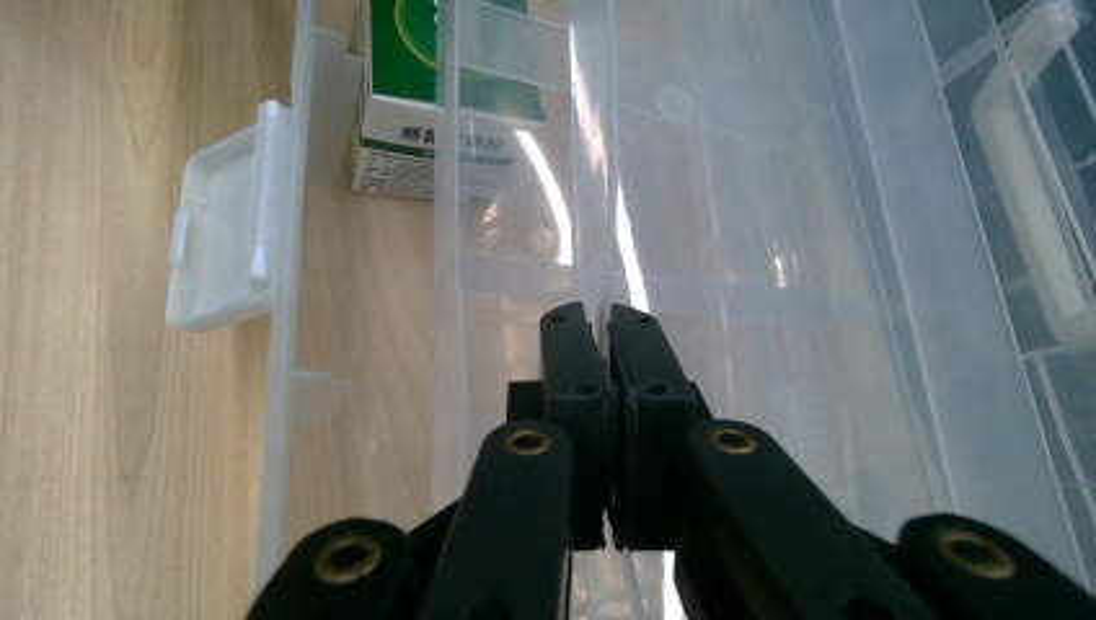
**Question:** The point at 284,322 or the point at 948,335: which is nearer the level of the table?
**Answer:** The point at 284,322

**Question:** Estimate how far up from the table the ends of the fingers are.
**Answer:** ~17.6 cm

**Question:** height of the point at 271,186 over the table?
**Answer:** ~9.8 cm

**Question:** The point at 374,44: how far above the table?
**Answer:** ~7.8 cm

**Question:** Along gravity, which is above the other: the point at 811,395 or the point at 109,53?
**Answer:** The point at 811,395

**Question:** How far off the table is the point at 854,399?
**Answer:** ~13.0 cm

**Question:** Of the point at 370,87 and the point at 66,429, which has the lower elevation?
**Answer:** The point at 66,429

